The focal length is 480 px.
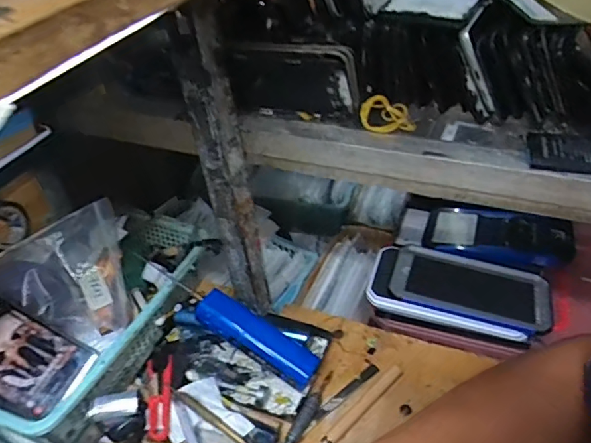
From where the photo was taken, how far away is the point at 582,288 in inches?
22.15

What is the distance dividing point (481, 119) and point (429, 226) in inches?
10.18

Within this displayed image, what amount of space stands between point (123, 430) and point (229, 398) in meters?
0.099

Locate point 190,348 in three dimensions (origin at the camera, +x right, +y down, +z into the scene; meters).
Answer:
(-0.116, 0.140, 0.535)

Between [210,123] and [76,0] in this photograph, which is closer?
[76,0]

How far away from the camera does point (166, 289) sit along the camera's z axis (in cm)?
51.2

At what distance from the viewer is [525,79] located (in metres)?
0.374

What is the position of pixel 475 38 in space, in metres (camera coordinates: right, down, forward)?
(0.142, -0.145, 0.380)

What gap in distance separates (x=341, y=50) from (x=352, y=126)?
0.069 m

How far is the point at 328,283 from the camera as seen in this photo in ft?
2.307

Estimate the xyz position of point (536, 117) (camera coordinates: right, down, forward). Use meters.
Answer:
(0.194, -0.083, 0.385)

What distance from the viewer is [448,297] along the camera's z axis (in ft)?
1.796

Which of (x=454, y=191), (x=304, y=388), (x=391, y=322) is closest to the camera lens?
(x=454, y=191)

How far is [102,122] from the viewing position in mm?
513

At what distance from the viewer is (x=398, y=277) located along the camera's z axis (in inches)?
22.59

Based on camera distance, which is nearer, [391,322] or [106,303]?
[106,303]

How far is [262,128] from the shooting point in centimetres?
42.6

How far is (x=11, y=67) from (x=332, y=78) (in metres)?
0.260

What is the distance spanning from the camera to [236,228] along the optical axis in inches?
18.77

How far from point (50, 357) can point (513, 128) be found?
0.463m

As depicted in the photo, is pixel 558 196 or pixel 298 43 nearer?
pixel 558 196

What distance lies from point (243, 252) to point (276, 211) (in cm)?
37.1

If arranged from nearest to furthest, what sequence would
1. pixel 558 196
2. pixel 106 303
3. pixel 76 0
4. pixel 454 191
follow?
pixel 76 0 < pixel 558 196 < pixel 454 191 < pixel 106 303
